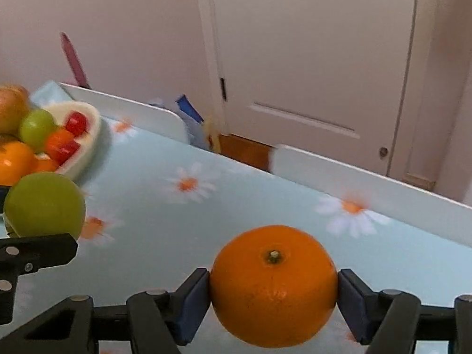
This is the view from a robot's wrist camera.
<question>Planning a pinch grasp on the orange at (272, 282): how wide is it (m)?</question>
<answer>Close to 0.047 m.</answer>
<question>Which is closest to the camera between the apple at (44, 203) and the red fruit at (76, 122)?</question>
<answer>the apple</answer>
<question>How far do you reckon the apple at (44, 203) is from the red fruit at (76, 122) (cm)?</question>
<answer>It comes to 26.0 cm.</answer>
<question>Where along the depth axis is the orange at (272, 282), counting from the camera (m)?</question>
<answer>Roughly 0.118 m from the viewpoint.</answer>
